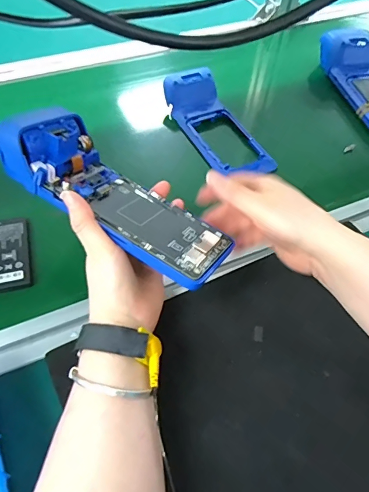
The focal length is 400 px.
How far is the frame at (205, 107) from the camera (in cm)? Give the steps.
Edges: (180, 72), (252, 172)
Actual span ≈ 16.9 cm
Span in pixels = √((252 - 180)² + (172 - 72)²) = 123 px
Depth = focal length · actual span / span in pixels = 400 · 16.9 / 123 = 55.0 cm
